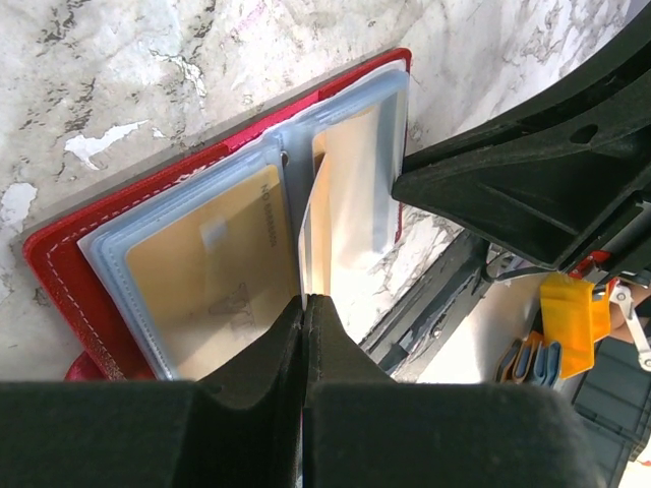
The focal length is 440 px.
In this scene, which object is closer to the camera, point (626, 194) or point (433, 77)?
point (626, 194)

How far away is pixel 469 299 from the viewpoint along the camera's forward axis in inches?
16.30

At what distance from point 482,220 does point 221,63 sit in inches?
5.28

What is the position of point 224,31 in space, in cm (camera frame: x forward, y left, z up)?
(12.2, 2.8, 5.9)

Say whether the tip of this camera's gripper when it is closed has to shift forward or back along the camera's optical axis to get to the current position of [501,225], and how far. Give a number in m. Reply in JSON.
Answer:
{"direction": "forward", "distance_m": 0.052}

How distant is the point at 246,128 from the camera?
13.9 cm

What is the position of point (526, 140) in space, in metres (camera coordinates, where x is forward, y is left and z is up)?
(0.170, -0.078, 0.040)

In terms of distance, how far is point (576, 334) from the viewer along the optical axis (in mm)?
716

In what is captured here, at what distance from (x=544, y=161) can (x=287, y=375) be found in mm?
138

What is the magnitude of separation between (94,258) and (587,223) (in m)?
0.177

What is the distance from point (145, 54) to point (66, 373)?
0.088 metres

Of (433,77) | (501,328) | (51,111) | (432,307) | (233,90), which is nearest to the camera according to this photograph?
(51,111)

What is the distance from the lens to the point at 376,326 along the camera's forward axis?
0.921 ft

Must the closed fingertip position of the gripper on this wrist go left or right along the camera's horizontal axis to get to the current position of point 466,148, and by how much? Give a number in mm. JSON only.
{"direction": "right", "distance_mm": 67}

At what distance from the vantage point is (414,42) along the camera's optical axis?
197 millimetres

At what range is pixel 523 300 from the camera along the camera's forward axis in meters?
0.662

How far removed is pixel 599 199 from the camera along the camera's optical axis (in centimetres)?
16.9

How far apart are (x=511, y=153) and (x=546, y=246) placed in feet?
0.171

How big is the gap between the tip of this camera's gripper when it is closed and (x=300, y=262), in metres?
0.020

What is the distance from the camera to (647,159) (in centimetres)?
14.8

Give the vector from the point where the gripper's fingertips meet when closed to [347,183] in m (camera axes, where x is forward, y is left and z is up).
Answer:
(0.027, -0.014, 0.044)

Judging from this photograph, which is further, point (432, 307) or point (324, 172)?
point (432, 307)

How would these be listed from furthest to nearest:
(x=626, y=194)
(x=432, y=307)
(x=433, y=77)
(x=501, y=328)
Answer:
(x=501, y=328) > (x=432, y=307) > (x=433, y=77) > (x=626, y=194)

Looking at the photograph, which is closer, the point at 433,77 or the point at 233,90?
the point at 233,90

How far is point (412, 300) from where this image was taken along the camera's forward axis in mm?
313

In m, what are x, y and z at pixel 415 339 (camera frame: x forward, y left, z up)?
(0.340, -0.070, -0.074)

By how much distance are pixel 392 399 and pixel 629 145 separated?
0.161 metres
